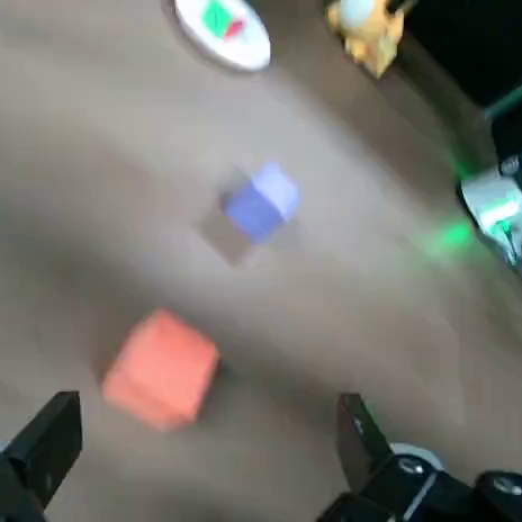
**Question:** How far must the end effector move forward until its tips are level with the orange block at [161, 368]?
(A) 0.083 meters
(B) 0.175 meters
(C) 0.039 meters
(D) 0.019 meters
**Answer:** B

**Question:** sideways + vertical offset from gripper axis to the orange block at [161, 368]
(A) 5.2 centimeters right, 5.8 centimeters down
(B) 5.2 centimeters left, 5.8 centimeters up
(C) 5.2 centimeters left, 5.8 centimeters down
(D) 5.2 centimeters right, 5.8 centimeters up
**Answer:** C

